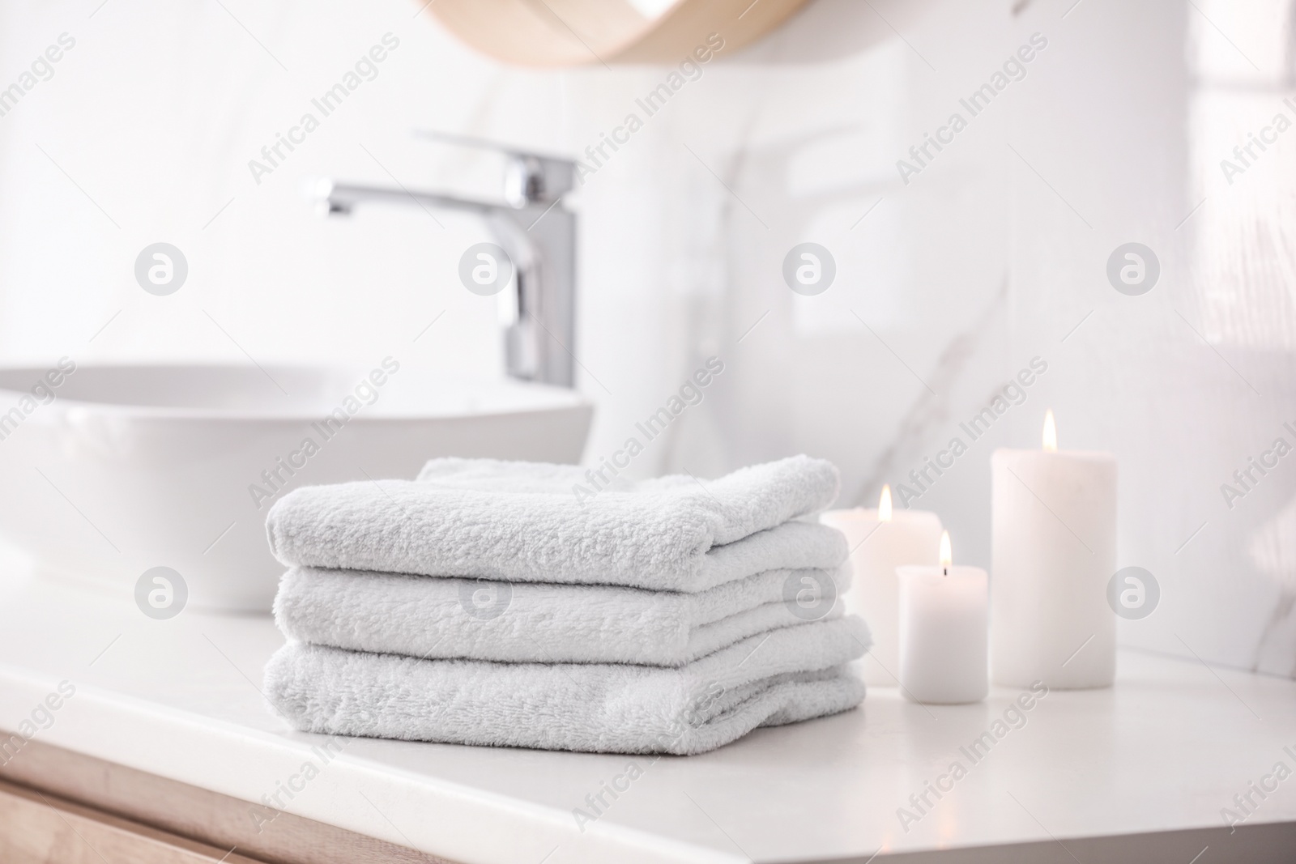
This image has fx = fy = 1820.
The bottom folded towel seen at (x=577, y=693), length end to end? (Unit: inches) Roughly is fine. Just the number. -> 12
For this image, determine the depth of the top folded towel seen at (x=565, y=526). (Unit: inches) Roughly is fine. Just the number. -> 36
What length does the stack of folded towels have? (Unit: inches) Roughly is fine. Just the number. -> 12
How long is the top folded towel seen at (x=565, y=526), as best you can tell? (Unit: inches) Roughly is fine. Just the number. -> 12
